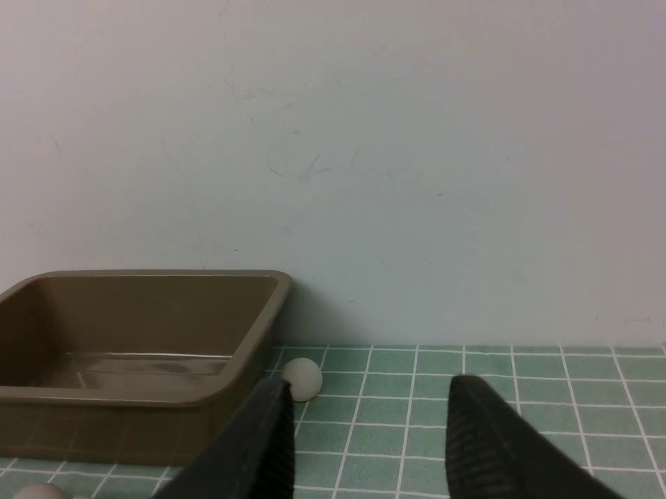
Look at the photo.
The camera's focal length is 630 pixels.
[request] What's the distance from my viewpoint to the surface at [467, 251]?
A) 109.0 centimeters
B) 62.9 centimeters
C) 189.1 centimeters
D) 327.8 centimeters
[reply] B
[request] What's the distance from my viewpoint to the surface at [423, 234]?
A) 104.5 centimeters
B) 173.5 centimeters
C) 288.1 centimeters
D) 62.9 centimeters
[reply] D
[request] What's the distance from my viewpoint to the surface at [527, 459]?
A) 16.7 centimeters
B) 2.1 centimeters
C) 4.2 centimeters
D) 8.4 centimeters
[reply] D
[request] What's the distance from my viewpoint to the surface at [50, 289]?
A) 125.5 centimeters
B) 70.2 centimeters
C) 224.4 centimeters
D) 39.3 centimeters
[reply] B
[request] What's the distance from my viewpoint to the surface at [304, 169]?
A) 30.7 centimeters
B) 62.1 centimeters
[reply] B
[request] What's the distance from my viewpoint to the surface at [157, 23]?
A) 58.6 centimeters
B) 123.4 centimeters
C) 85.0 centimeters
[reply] A
